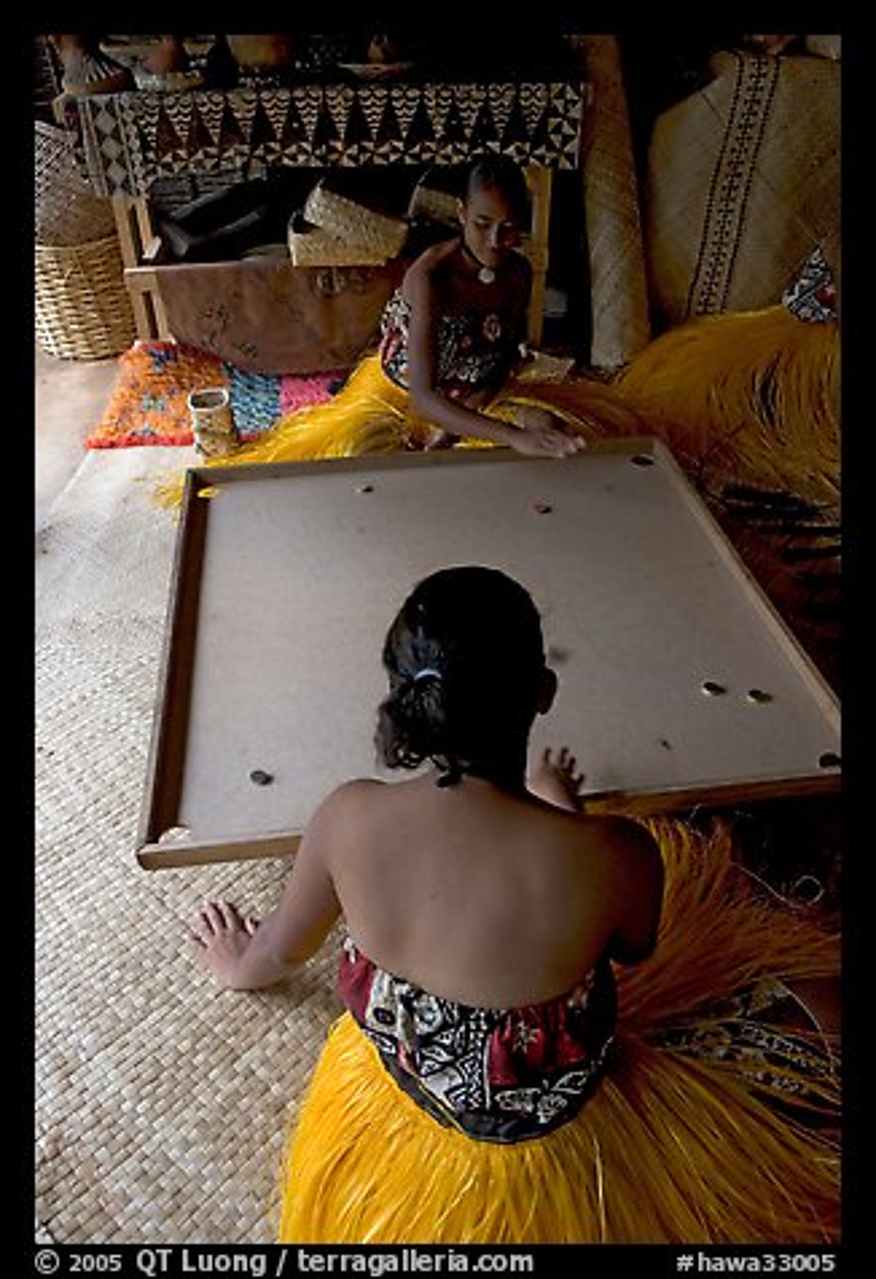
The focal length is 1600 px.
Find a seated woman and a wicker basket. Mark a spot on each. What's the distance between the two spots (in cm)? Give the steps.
Seated woman: pixel (533, 984), depth: about 207.8 cm
Wicker basket: pixel (81, 299), depth: about 497.1 cm
Offset across the image: about 193.8 cm
Depth offset = 497.1 - 207.8 = 289.3 cm
Straight-line distance = sqrt(offset across the image^2 + depth offset^2) = sqrt(193.8^2 + 289.3^2) = 348.2 cm
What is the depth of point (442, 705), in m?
1.967
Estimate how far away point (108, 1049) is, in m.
2.677
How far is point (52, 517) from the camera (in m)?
4.150
